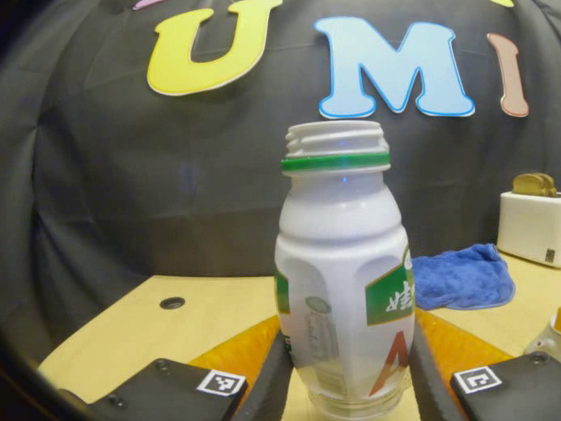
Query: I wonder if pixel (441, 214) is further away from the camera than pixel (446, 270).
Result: Yes
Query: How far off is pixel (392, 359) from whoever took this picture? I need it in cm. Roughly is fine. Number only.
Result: 9
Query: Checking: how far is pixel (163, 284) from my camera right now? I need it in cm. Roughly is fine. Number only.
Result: 57
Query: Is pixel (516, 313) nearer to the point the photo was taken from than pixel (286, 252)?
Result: No
